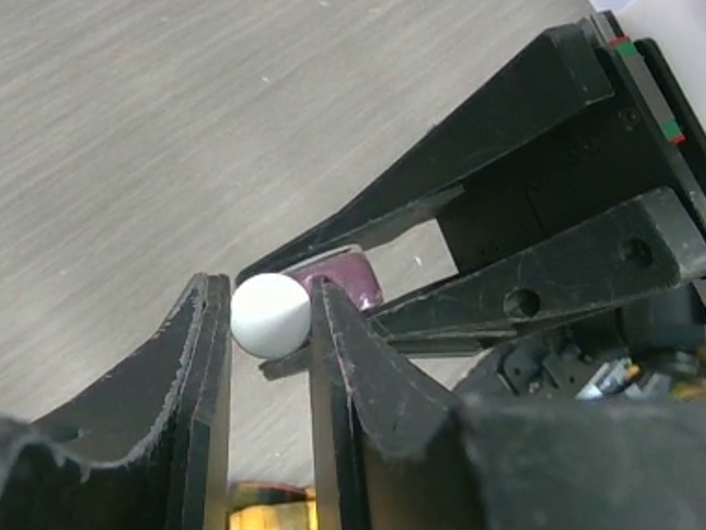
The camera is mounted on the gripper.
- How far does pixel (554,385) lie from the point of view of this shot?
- Roughly 62.9 centimeters.
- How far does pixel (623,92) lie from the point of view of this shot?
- Roughly 17.9 centimeters.
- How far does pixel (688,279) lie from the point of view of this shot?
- Roughly 17.2 centimeters.
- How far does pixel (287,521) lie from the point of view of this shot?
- Roughly 49.0 centimeters.
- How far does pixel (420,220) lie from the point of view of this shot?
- Roughly 23.8 centimeters.
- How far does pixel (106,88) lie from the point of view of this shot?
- Roughly 51.3 centimeters.
